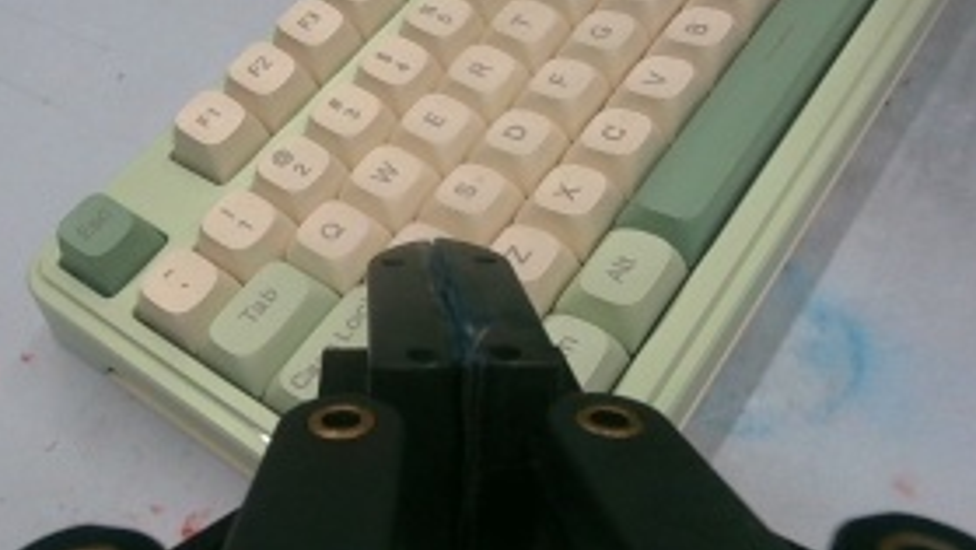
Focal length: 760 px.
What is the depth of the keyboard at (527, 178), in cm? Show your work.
Physical span ≈ 17.8 cm
Opposite edges: (58, 232), (854, 142)
Span in the image = √((854 - 58)² + (232 - 142)²) = 801 px
Distance from the camera = focal length × physical span / span in the image = 760 × 17.8 / 801 = 16.9 cm
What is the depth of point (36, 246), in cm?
22.7
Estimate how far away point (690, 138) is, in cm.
16.1
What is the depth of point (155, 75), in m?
0.261
